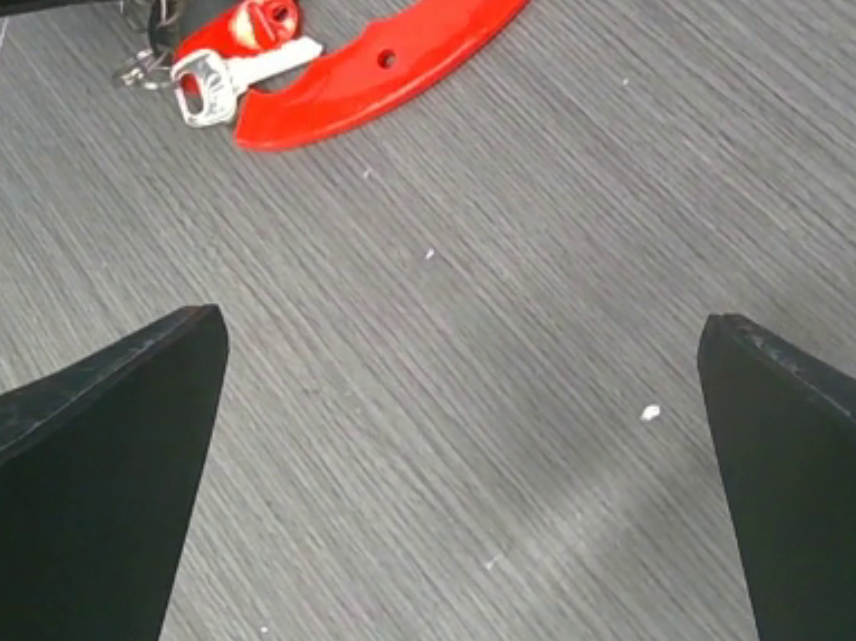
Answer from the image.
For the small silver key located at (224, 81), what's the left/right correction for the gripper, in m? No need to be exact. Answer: left: 0.08
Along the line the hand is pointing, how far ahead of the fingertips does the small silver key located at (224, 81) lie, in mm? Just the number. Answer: 144
